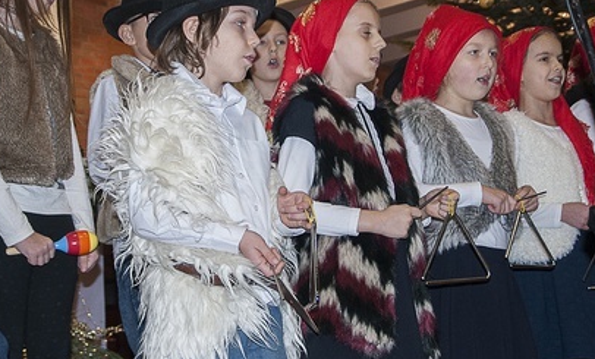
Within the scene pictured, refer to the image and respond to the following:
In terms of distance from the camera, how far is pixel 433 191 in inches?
108

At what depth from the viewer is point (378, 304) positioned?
2.66 m

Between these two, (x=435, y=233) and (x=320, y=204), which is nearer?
(x=320, y=204)

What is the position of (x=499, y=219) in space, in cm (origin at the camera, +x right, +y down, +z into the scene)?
(60, 12, 319)

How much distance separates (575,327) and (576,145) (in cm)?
65

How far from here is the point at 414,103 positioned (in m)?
3.23

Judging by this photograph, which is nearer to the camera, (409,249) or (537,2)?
(409,249)

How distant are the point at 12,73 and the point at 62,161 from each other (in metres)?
0.27

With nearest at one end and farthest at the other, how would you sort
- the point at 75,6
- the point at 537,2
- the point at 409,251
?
the point at 409,251 < the point at 537,2 < the point at 75,6

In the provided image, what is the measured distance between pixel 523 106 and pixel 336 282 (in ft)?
4.32

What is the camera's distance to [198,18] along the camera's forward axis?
2533 mm

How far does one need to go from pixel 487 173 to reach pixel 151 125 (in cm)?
122

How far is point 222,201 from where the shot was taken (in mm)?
2353

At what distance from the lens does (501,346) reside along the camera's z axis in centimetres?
299

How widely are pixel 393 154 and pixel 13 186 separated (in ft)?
3.43

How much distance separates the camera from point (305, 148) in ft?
8.88

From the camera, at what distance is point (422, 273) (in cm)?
285

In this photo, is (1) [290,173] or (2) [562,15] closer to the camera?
(1) [290,173]

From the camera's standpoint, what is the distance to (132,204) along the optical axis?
2313 millimetres

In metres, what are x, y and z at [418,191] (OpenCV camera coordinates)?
(0.34, 0.03, 3.01)

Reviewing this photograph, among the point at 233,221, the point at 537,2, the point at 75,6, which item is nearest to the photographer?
the point at 233,221

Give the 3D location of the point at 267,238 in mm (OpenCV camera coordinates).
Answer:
(-70, 137, 2455)

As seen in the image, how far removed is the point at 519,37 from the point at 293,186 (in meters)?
1.44
